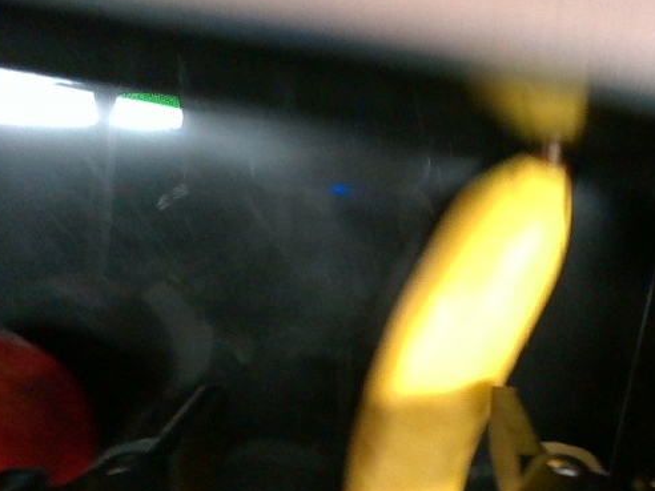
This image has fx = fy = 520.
How far apart are the jaw tips and the banana near (475, 293)? Answer: roughly 5.8 centimetres
how much to nudge the hand left or right for the apple Answer: 8.9 centimetres left
Gripper vs the apple in the camera picture: move up or move down to point straight at it? Answer: up
